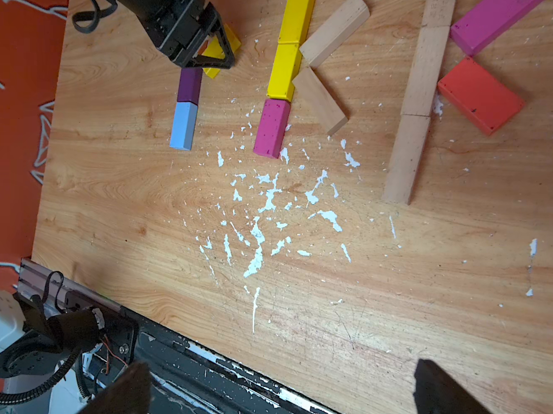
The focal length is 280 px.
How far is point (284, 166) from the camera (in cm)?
33.3
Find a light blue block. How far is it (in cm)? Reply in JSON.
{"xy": [184, 124], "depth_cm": 39.7}
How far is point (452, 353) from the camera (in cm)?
24.2
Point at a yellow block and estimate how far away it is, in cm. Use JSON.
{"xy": [287, 54], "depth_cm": 32.5}
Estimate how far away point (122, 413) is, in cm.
8.0
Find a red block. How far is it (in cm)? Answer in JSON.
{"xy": [486, 101], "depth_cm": 23.2}
